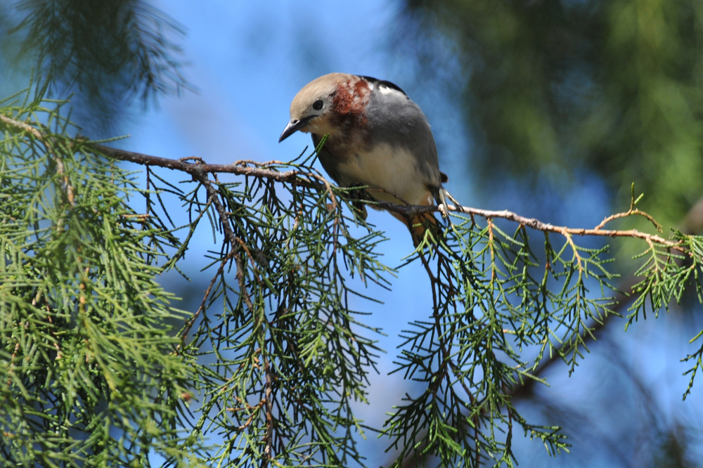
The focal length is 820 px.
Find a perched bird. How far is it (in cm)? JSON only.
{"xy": [372, 142], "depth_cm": 44.5}
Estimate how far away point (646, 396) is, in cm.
52.6
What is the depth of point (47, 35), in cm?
34.8
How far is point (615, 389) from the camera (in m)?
0.566
